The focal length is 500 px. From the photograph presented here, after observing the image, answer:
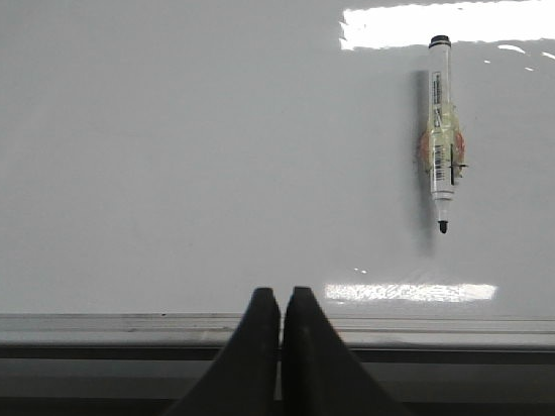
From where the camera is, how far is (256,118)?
1.177 ft

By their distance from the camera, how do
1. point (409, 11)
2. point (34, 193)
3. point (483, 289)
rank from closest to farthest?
point (483, 289) < point (34, 193) < point (409, 11)

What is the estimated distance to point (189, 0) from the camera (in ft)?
1.266

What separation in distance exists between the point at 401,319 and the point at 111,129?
0.239 metres

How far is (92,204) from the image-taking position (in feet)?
1.136

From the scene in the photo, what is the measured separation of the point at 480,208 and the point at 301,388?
29.0 cm

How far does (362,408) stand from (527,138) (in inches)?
13.04

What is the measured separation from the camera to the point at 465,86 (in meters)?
0.361

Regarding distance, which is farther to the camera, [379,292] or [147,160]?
[147,160]

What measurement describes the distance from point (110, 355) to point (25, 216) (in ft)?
0.366

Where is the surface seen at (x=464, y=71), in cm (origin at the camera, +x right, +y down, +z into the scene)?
(13.8, -10.1, 36.4)

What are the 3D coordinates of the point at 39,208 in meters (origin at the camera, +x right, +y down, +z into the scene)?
(-0.163, 0.000, 0.347)

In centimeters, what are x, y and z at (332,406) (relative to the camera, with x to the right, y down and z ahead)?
(0.8, 2.7, 7.1)

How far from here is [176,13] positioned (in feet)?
1.257

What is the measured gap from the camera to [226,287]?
13.00 inches

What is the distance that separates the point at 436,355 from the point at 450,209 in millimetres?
95

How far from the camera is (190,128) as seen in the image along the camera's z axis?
358mm

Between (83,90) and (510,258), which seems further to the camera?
(83,90)

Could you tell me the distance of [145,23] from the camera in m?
0.381

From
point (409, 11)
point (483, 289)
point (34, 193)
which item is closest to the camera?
point (483, 289)

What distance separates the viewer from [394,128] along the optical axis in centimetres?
35.4

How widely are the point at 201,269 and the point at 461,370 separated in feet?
0.598

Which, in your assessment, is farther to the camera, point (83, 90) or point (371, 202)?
point (83, 90)
